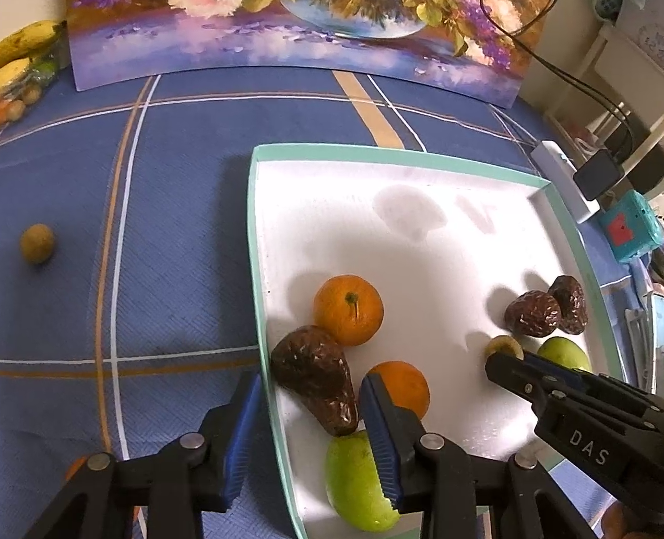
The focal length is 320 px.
How far from the camera would you say pixel (x=569, y=210) is in centimeters? Just the number.
32.7

Which object, pixel (x=102, y=157) or pixel (x=309, y=477), has more distance to the camera?
pixel (x=102, y=157)

Estimate the camera's range to pixel (x=496, y=342). Answer in centimeters. Just the number.
17.9

Please determine how far apart pixel (x=102, y=157) and pixel (x=176, y=83) are. Answer in centimeters. Just the number.
11.9

Tell me how far into the scene pixel (x=345, y=380) sits, measured from the camera. Answer in centimeters. Just the number.
13.8

